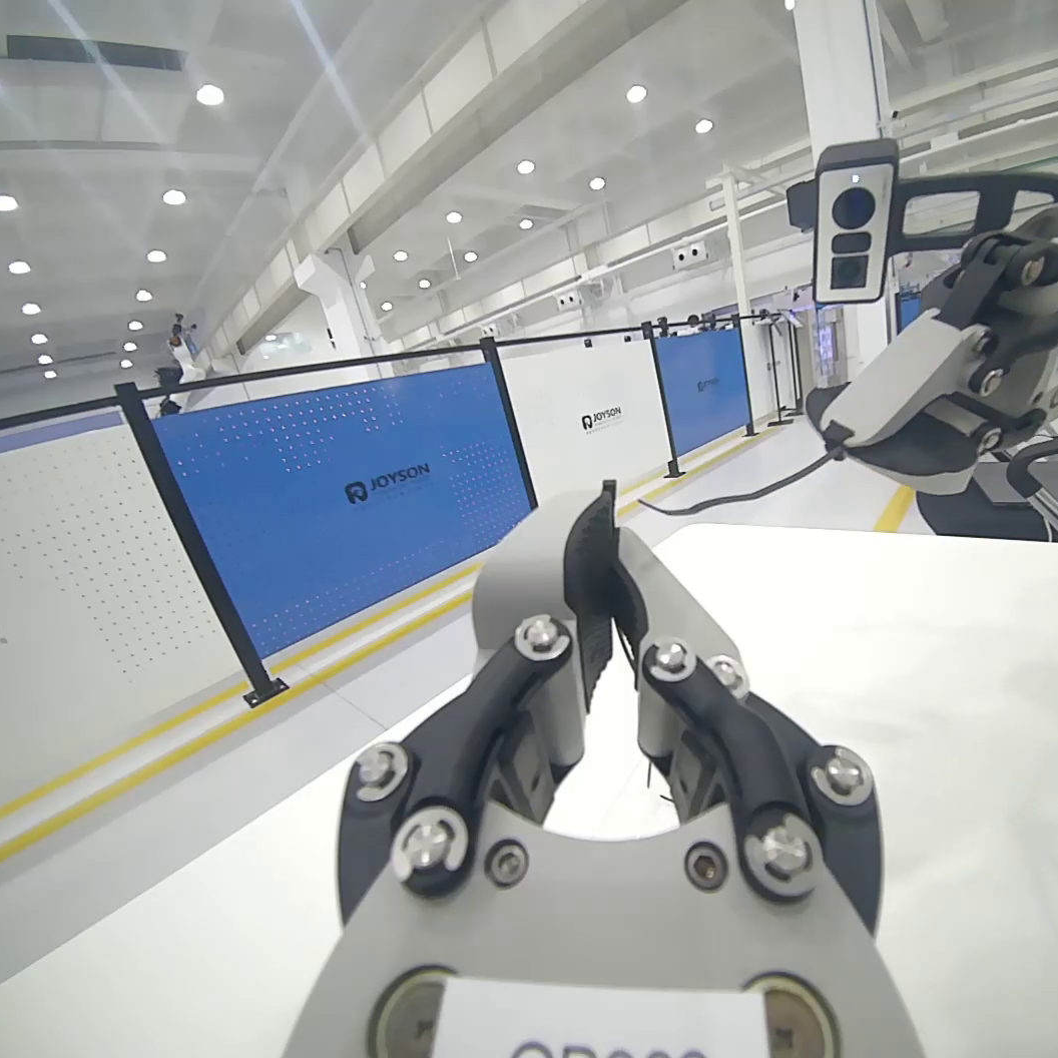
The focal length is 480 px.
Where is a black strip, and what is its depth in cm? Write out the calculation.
Location: (131, 402)
Edges: (115, 389), (268, 697)
Size in the image = √((268 − 115)² + (697 − 389)²) = 344 px
Physical size ≈ 119.1 cm
Depth = focal length × physical size ÷ size in the image = 480 × 119.1 ÷ 344 = 166.2 cm
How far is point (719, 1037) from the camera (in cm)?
4.4
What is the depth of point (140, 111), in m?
2.87
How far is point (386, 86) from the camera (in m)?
3.49
